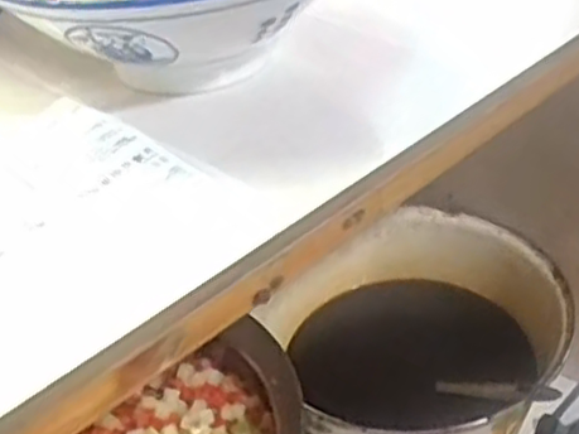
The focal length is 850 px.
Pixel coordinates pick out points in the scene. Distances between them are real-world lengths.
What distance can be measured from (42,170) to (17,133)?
0.045m

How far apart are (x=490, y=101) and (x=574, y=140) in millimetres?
162

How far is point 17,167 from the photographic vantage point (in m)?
0.397

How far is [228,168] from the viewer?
391 millimetres

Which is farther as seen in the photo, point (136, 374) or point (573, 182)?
point (573, 182)

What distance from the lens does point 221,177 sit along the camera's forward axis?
0.379 metres

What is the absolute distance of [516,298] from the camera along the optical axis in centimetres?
65.7

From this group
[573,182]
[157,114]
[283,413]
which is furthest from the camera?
[573,182]

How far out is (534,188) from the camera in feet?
1.961

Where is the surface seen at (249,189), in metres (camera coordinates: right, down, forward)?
(-0.018, -0.012, 0.386)

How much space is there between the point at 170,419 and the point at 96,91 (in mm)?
221

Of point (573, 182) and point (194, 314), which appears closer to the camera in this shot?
point (194, 314)

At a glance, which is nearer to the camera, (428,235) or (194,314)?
(194,314)

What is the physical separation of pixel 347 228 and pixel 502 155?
0.814 ft

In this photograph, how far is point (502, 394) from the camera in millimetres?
546

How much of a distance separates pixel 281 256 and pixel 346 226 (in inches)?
1.55

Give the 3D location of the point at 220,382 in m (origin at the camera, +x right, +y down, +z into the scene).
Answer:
(-0.047, 0.114, 0.593)

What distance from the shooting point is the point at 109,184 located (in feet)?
1.240

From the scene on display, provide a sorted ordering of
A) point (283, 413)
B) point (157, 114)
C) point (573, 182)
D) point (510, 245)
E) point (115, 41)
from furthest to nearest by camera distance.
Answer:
1. point (510, 245)
2. point (573, 182)
3. point (283, 413)
4. point (157, 114)
5. point (115, 41)

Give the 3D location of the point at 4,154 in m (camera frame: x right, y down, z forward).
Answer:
(-0.131, -0.029, 0.410)

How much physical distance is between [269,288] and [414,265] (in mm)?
370

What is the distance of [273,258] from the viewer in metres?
0.345

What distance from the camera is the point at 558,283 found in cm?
60.8
